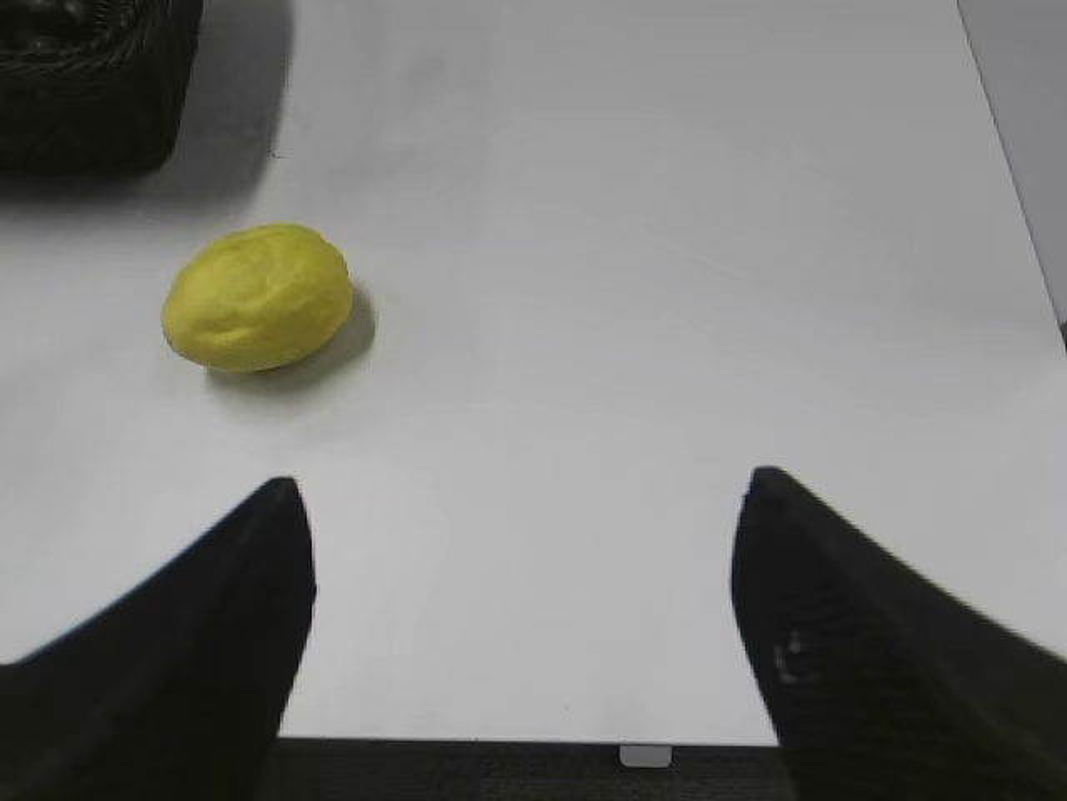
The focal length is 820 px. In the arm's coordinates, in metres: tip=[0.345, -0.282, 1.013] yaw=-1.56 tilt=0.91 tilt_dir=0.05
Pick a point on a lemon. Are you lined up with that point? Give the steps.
Lemon: at (259, 299)
Going straight down, the gripper lands at: (544, 702)
Offset right in the picture: about -0.115 m
Offset up in the picture: about 0.151 m
Picture right, in the arm's axes = (cos(yaw), sin(yaw)) = (cos(-1.56), sin(-1.56)) = (0.011, -1.000)
Picture up, in the arm's axes = (-sin(yaw), cos(yaw)) = (1.000, 0.011)
Move = offset right * picture right + offset up * picture up = -0.115 * (0.011, -1.000) + 0.151 * (1.000, 0.011) = (0.150, 0.117) m
New position = tip + move = (0.345, -0.282) + (0.150, 0.117) = (0.495, -0.165) m
Length of the move = sqrt(0.150^2 + 0.117^2) = 0.190 m
Lined up (within 0.02 m)? 0.190 >= 0.02, so no
